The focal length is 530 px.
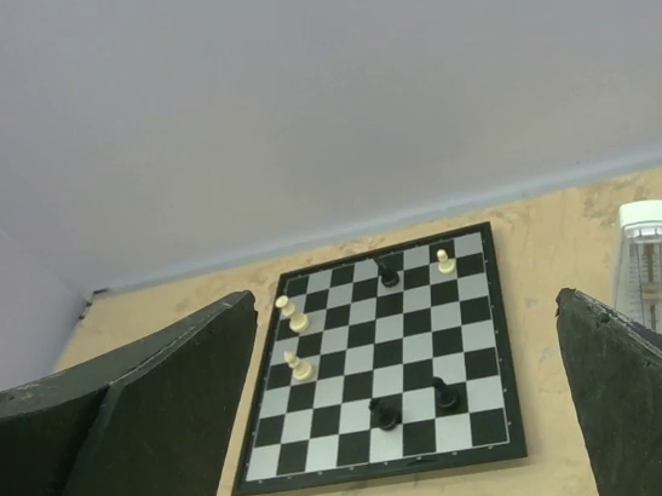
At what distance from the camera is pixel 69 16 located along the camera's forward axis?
64.8 cm

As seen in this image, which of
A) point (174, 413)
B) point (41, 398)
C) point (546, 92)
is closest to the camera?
point (41, 398)

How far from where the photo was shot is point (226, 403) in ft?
0.43

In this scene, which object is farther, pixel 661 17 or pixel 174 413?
pixel 661 17

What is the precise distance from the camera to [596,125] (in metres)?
0.64

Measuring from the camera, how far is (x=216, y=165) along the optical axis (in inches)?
30.86

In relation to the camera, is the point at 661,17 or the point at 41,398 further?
the point at 661,17

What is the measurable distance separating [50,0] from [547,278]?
65.8 cm

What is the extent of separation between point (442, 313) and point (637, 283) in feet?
0.84

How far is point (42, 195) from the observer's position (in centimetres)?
87.9

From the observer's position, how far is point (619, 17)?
0.54 m

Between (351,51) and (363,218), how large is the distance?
10.61 inches

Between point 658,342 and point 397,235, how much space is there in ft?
2.24

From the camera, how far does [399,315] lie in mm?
636

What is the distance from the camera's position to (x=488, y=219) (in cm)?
70.5

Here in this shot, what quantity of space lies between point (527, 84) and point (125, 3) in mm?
478

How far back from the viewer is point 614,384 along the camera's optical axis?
9.8 cm

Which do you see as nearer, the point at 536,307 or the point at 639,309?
the point at 639,309

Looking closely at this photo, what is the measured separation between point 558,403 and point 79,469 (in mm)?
507

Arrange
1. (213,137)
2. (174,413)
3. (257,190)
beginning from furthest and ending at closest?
1. (257,190)
2. (213,137)
3. (174,413)

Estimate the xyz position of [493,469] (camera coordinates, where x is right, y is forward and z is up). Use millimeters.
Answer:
(154, 484, -211)

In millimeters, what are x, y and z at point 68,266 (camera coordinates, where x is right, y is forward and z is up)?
(-461, 1005, -33)

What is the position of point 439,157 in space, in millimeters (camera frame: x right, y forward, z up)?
(152, 716, 125)
